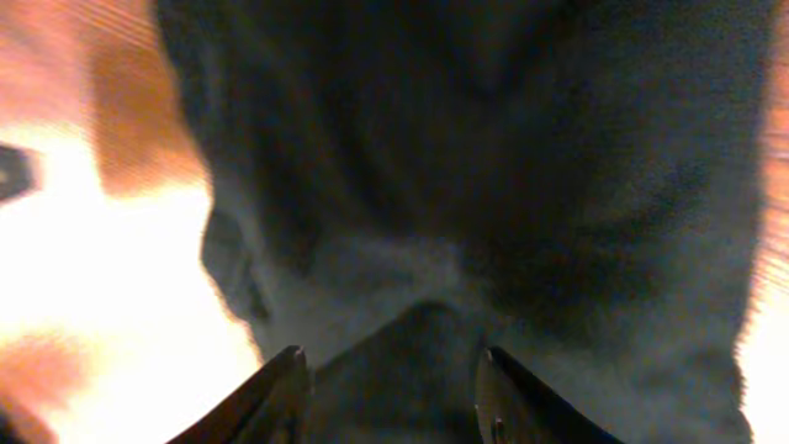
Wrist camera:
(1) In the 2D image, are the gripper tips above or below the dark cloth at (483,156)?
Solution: Below.
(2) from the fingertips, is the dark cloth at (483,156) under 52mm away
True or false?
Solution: False.
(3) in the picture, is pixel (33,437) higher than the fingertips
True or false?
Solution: False.
